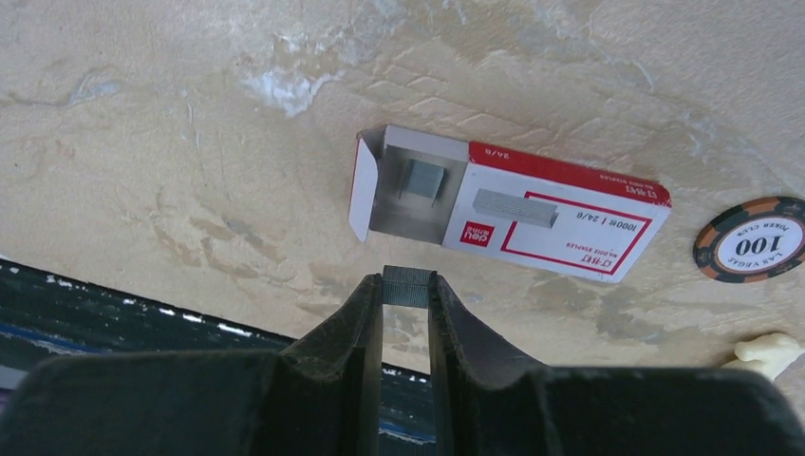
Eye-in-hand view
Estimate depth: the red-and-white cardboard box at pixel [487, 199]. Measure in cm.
It's 13.6 centimetres away.
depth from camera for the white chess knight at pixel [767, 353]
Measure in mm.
Looks like 178 millimetres.
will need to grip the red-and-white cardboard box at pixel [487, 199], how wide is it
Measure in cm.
roughly 3.9 centimetres
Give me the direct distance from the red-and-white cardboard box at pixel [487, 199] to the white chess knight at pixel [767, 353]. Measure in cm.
They're about 15.1 centimetres apart.
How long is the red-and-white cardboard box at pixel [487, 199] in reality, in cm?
That's around 10.2 centimetres.
